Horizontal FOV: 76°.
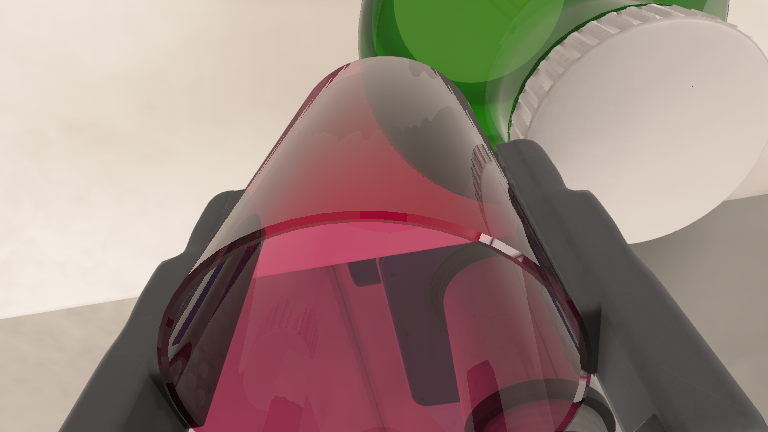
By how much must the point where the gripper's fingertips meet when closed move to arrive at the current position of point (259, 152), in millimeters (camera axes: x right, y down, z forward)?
(-105, -46, 287)

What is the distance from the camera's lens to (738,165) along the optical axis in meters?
0.142

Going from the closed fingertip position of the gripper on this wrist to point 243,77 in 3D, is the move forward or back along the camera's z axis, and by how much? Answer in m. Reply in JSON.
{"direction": "forward", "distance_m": 0.251}

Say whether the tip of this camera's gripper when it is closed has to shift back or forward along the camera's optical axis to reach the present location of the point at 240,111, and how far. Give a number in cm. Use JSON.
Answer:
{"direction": "forward", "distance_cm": 26.6}

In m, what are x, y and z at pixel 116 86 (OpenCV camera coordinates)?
(-0.213, -0.103, 0.388)

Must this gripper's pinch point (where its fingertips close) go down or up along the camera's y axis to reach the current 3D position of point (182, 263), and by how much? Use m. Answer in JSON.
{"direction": "down", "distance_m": 0.019}

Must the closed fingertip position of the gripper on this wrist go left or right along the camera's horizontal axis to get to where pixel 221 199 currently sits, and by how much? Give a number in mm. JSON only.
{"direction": "left", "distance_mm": 39}

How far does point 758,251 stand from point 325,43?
1072 millimetres

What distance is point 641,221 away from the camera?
0.152m

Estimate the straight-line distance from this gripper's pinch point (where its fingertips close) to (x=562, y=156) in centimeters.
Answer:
5.5

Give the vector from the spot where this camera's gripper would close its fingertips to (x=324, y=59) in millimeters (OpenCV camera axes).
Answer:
(-44, -112, 245)

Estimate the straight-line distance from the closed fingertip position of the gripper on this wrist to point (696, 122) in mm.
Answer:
90

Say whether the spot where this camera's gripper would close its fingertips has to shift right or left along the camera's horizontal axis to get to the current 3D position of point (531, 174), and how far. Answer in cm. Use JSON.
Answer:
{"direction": "right", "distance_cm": 3.5}

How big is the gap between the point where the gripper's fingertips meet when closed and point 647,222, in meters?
0.088

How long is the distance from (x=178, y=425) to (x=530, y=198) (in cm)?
7.8

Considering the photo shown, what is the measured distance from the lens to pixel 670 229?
0.506 ft

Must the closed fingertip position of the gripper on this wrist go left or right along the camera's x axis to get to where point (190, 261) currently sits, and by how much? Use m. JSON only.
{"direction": "left", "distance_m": 0.038}

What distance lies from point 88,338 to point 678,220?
4.172 feet

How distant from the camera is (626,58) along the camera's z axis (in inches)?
4.92

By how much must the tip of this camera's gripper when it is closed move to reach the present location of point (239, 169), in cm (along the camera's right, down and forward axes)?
(-12.4, -3.2, 29.5)
